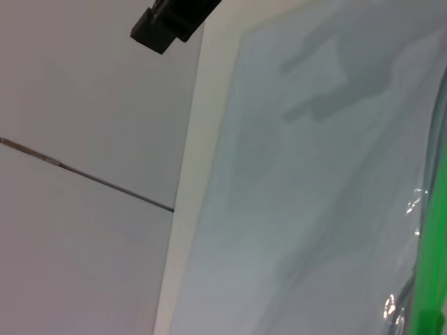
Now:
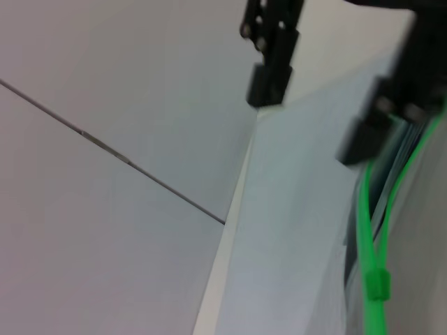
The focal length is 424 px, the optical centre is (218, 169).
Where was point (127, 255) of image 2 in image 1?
[73, 262]
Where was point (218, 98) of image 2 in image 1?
[148, 81]
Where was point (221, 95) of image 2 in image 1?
[151, 77]
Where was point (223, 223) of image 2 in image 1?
[172, 210]
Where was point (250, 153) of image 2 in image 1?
[190, 135]
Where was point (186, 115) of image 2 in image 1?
[116, 104]
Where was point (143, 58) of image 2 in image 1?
[58, 49]
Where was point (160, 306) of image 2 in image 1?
[117, 306]
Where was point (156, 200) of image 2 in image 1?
[97, 199]
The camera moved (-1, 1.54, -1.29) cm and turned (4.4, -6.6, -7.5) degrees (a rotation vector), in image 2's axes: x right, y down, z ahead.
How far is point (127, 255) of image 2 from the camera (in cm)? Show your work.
In image 1: (73, 262)
Lens distortion: small
Corrected for the turn = (73, 262) rotated by (-4.4, 6.6, 7.5) degrees = (111, 277)
Disparity in y = 277 - 255 = 22 px
Pixels from centre = 277 - 169 = 108 px
Depth = (focal length · move down - pixels from centre · move ahead) / disparity = (424 · 1.54 - 108 · (-1.29)) / 22 = (652.96 - (-139.32)) / 22 = 792.28 / 22 = 36.0 cm
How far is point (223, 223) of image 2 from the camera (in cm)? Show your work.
In image 1: (172, 210)
Lens distortion: small
Corrected for the turn = (172, 210) rotated by (-4.4, 6.6, 7.5) degrees = (214, 240)
Disparity in y = 240 - 223 = 17 px
Pixels from centre = 240 - 169 = 71 px
Depth = (focal length · move down - pixels from centre · move ahead) / disparity = (424 · 1.54 - 71 · (-1.29)) / 17 = (652.96 - (-91.59)) / 17 = 744.55 / 17 = 43.8 cm
